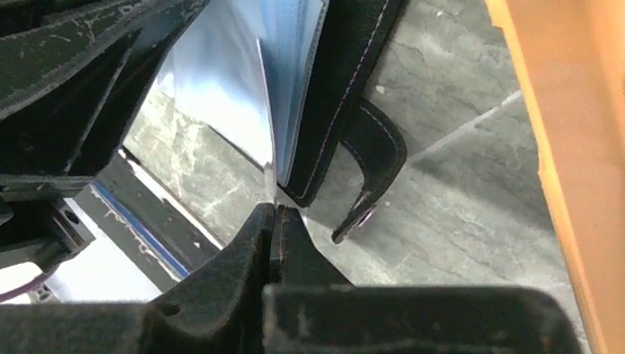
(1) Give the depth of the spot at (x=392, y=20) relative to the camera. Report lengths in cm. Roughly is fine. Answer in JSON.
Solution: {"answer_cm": 14}
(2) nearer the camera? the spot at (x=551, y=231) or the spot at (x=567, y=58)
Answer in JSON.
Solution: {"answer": "spot at (x=567, y=58)"}
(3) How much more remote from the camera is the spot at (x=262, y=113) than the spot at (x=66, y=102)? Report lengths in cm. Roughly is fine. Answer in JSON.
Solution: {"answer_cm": 4}
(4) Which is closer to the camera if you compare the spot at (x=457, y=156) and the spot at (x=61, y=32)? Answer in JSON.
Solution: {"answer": "spot at (x=61, y=32)"}
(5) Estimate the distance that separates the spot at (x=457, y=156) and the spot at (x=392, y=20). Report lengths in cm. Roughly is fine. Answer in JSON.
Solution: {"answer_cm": 4}
